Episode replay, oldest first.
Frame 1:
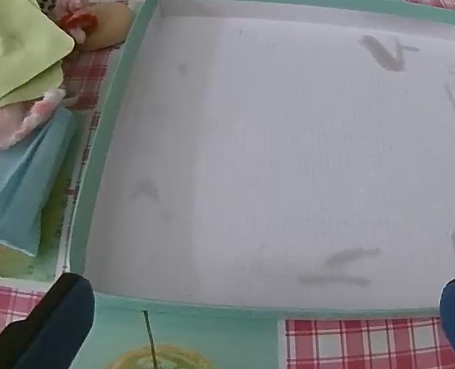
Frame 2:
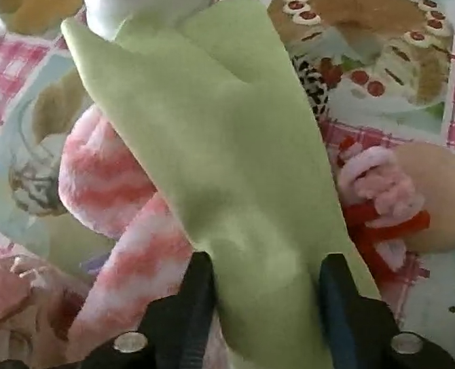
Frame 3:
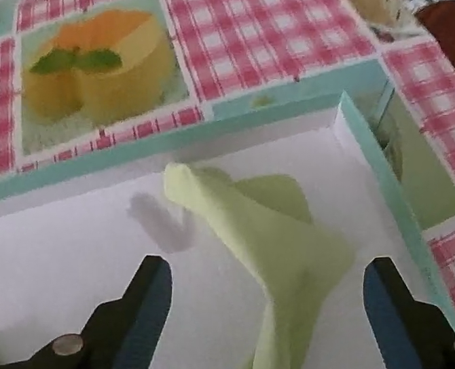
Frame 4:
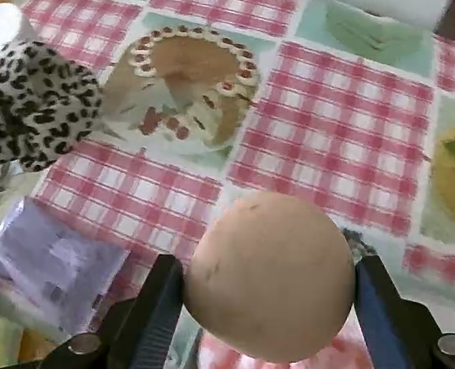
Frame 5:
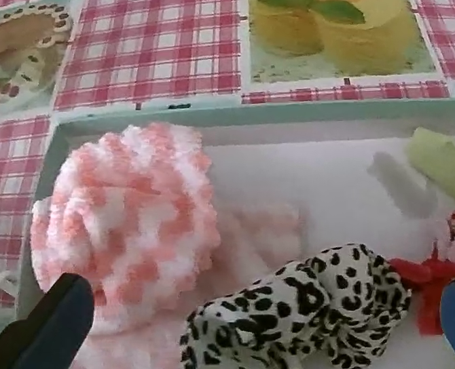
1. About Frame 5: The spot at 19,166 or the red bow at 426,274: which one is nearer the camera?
The red bow at 426,274.
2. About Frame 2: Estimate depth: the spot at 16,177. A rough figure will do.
0.21 meters.
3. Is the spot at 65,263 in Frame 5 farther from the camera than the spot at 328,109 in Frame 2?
No.
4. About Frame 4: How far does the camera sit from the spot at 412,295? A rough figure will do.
0.23 meters.
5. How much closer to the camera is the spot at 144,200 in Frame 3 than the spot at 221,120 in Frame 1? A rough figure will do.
0.04 meters.
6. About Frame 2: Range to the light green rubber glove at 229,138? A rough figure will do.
0.12 meters.
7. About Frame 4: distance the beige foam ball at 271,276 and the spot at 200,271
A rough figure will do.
0.02 meters.
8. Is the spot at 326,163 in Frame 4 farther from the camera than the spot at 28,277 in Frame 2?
Yes.
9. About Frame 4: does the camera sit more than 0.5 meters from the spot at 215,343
No.
